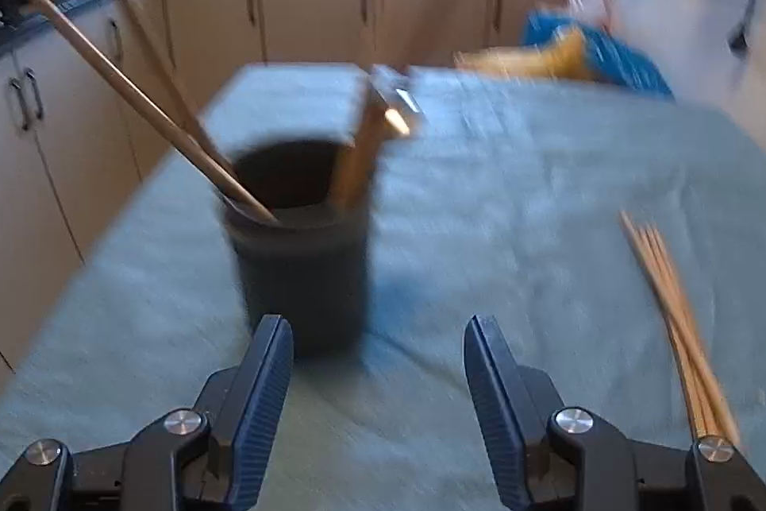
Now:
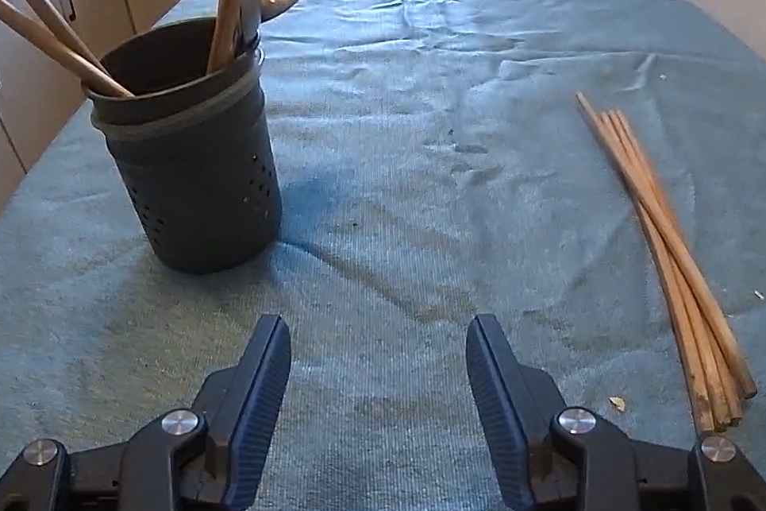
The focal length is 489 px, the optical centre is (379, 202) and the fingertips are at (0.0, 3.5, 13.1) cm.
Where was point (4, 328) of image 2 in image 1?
[94, 389]
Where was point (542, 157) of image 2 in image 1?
[590, 272]
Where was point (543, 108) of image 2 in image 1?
[591, 224]
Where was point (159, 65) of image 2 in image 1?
[277, 175]
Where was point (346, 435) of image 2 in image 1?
[435, 506]
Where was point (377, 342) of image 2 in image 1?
[456, 430]
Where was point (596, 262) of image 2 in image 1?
[633, 370]
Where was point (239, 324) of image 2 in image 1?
[335, 409]
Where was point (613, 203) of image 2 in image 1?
[648, 317]
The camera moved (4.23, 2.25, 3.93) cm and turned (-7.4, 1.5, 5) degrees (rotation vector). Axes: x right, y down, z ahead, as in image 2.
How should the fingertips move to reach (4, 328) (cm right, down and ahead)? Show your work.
Match in image 1: (94, 389)
Lens distortion: too large to triangulate
Estimated depth ≈ 19.5 cm
Right of the camera ≈ -19.9 cm
Down from the camera ≈ 6.7 cm
From the fingertips = (right, down, depth) − fingertips = (-19.9, 6.7, 19.5) − (0.0, 3.5, 13.1) = (-19.9, 3.2, 6.4) cm
Between the fingers? no
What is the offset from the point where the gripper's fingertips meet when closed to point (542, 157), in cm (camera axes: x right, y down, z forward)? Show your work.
Match in image 1: (590, 272)
Lens distortion: too large to triangulate
Estimated depth ≈ 28.8 cm
Right of the camera ≈ 10.0 cm
Down from the camera ≈ -2.8 cm
From the fingertips = (right, down, depth) − fingertips = (10.0, -2.8, 28.8) − (0.0, 3.5, 13.1) = (10.0, -6.3, 15.7) cm
Between the fingers? no
